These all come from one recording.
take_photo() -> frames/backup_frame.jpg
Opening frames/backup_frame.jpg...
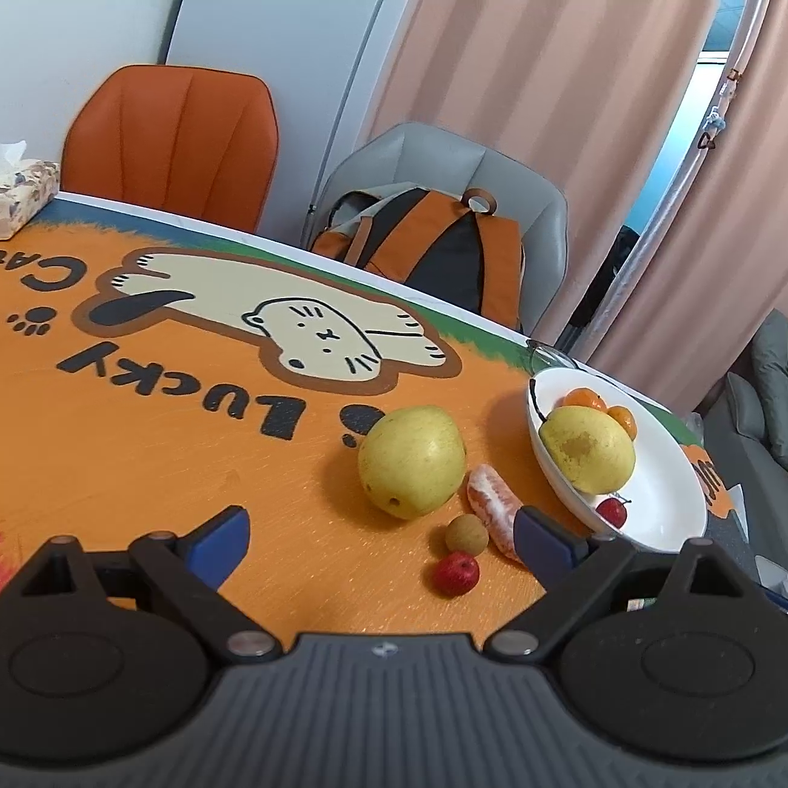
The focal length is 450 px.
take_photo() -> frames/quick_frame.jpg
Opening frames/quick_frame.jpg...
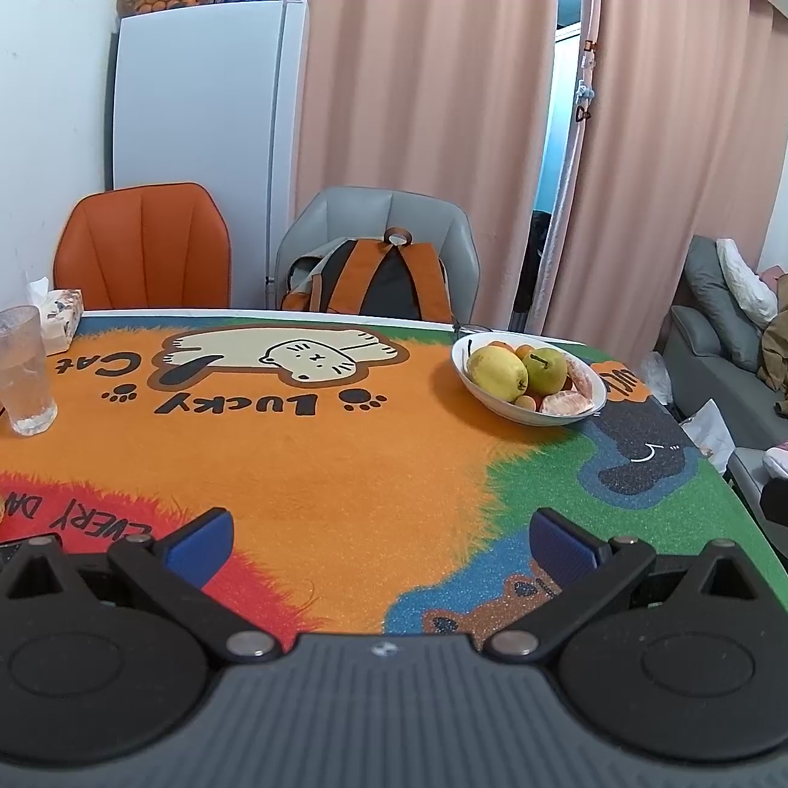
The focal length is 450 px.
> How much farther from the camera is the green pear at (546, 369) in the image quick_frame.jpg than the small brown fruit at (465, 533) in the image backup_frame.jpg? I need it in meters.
0.249 metres.
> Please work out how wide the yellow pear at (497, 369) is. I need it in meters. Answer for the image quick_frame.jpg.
0.079 metres.
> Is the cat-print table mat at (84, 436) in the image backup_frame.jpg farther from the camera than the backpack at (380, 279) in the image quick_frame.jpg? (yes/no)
No.
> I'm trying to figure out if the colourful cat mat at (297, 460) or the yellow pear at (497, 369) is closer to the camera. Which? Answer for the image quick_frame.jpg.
The colourful cat mat.
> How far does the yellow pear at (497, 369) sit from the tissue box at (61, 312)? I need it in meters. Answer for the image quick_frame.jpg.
0.605 metres.
